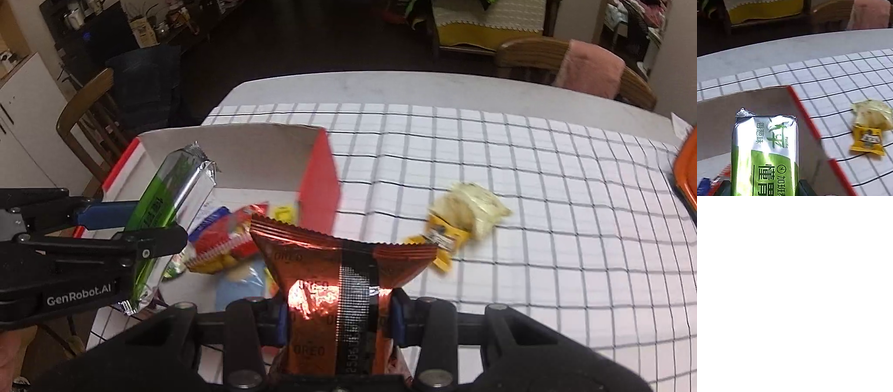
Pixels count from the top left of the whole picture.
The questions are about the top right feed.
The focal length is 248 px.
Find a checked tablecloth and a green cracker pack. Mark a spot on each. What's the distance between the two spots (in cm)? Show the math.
Checked tablecloth: at (882, 72), depth ≈ 51.3 cm
Green cracker pack: at (763, 181), depth ≈ 13.5 cm
Offset in the image plane ≈ 31.3 cm
Depth offset = 51.3 - 13.5 = 37.8 cm
Distance = √(offset in the image plane² + depth offset²) = √(31.3² + 37.8²) = 49.1 cm
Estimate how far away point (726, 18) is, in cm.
185.9
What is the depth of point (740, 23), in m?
1.91
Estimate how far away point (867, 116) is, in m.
0.38
